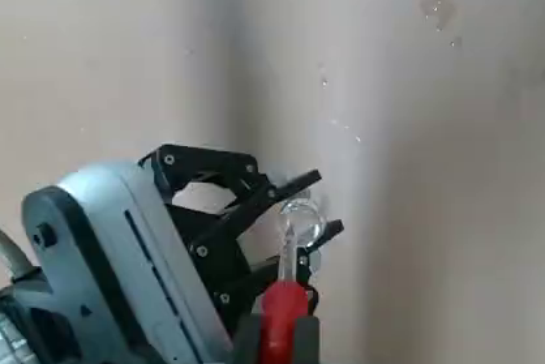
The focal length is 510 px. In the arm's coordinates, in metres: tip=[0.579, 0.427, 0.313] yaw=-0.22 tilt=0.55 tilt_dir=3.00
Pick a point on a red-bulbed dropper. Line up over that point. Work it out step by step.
Red-bulbed dropper: at (283, 304)
Where the gripper would land: (495, 178)
Offset right in the picture ≈ 0.000 m
Offset up in the picture ≈ 0.011 m (measured in the arm's xy plane; from this camera angle, the point appears below the landing spot)
Picture right, in the arm's axes = (cos(yaw), sin(yaw)) = (cos(-0.22), sin(-0.22)) = (0.976, -0.218)
Picture up, in the arm's axes = (-sin(yaw), cos(yaw)) = (0.218, 0.976)
Move = offset right × picture right + offset up × picture up = 0.000 × (0.976, -0.218) + 0.011 × (0.218, 0.976) = (0.002, 0.011) m
New position = tip + move = (0.579, 0.427) + (0.002, 0.011) = (0.581, 0.438) m
Distance to move = √(0.002² + 0.011²) = 0.011 m
Lined up already (within 0.02 m)? 0.011 < 0.02, so yes
